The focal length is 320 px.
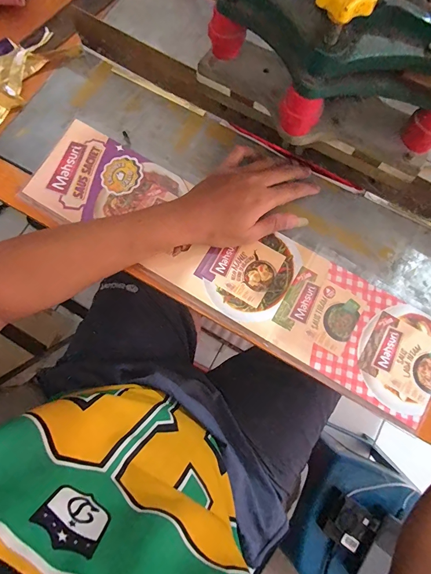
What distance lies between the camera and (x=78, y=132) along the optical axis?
0.433 meters

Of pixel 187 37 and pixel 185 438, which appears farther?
pixel 187 37

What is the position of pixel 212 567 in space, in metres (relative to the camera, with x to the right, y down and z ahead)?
(-0.002, 0.219, 0.264)

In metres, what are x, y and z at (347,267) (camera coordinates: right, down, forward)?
(0.162, -0.025, 0.393)

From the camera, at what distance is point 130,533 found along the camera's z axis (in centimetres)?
25.2

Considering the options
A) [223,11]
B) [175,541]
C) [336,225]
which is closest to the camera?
[175,541]

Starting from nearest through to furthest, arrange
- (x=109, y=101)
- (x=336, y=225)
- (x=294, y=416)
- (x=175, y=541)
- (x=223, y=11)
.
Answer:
(x=175, y=541) → (x=223, y=11) → (x=336, y=225) → (x=109, y=101) → (x=294, y=416)

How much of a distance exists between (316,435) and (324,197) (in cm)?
37.6

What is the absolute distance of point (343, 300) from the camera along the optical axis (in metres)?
0.386

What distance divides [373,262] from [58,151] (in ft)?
1.432

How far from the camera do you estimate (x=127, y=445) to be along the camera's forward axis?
1.170 ft

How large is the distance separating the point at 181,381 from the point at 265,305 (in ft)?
0.639

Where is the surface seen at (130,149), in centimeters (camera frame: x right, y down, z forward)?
(-11.5, -18.7, 43.3)

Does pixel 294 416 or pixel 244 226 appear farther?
pixel 294 416

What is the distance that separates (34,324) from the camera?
3.994 feet

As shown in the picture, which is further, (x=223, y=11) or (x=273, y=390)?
(x=273, y=390)

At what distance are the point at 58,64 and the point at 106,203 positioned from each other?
0.818 feet

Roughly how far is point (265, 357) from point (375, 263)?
284 mm

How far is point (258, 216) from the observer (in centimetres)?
36.9

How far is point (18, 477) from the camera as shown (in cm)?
24.0

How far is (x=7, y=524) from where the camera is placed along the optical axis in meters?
0.210

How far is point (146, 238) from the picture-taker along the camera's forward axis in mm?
361

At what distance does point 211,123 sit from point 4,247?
301 millimetres
